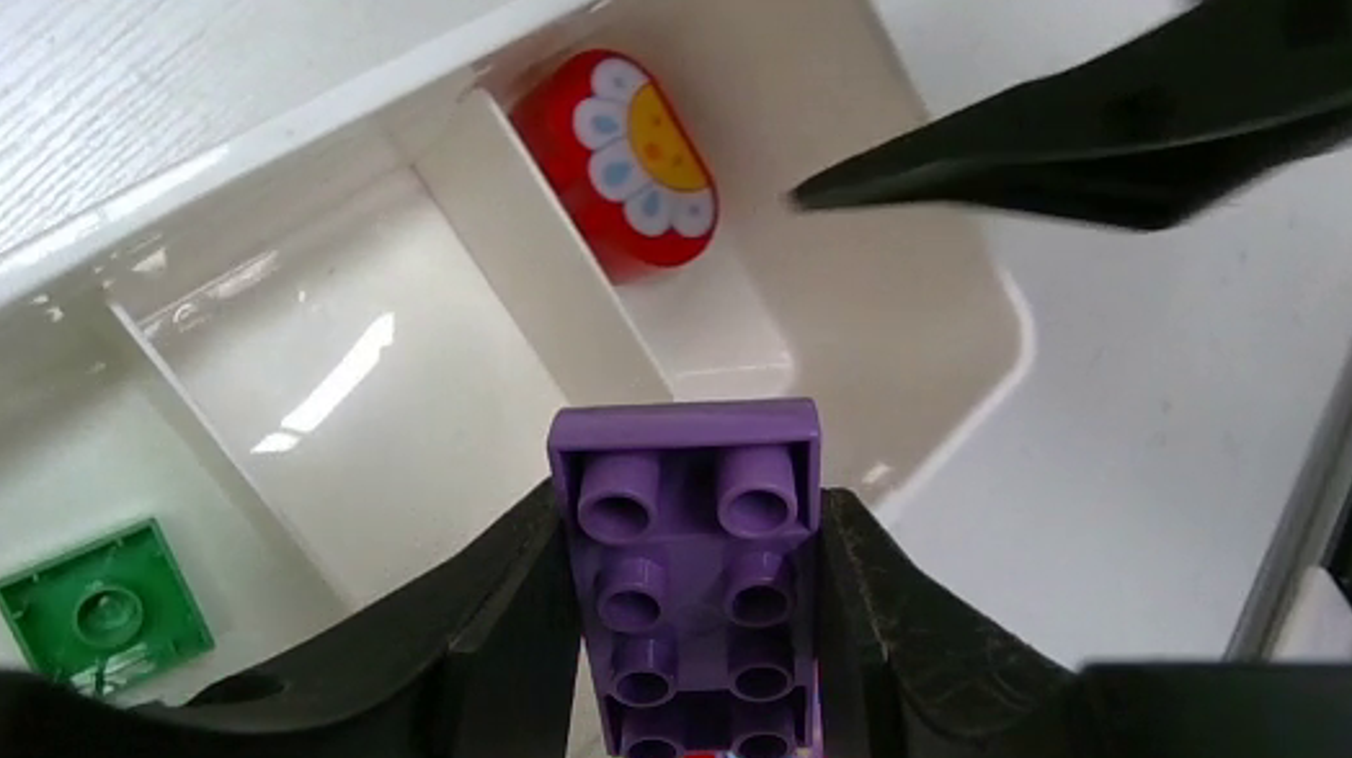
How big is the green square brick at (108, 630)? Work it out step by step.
Physical size ≈ 3.2 cm
Edge pixels: (74, 550), (132, 685)
Apparent size = sqrt((132 - 74)^2 + (685 - 550)^2) = 147 px
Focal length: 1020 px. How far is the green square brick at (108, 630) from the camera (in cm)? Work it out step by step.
Distance from the camera = focal length * physical size / apparent size = 1020 * 3.2 / 147 = 22.2 cm
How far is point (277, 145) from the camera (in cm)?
17.3
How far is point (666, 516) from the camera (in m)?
0.13
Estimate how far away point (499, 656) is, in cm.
9.6
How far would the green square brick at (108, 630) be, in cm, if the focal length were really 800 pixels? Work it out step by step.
Distance from the camera = focal length * physical size / apparent size = 800 * 3.2 / 147 = 17.4 cm
